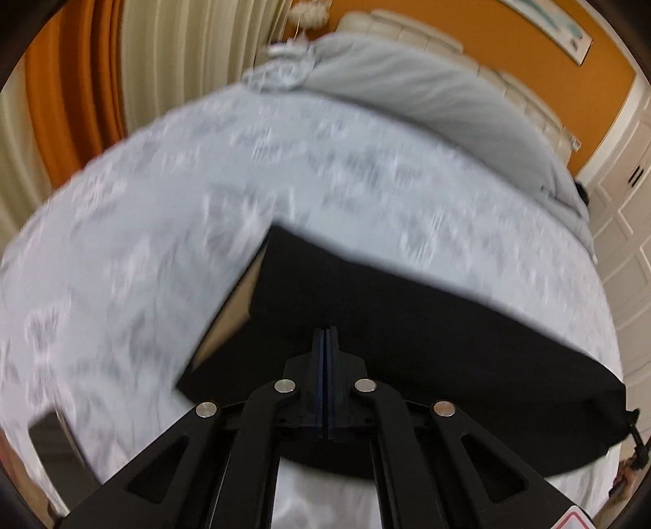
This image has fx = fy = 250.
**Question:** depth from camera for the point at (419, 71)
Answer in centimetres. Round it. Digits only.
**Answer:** 50

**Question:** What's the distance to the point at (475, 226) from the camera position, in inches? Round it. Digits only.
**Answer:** 17

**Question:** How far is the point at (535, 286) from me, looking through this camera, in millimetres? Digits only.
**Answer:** 392

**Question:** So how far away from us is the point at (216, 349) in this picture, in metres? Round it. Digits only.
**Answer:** 0.20

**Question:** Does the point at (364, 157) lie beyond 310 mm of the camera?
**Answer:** Yep.

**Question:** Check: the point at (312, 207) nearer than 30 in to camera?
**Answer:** Yep.

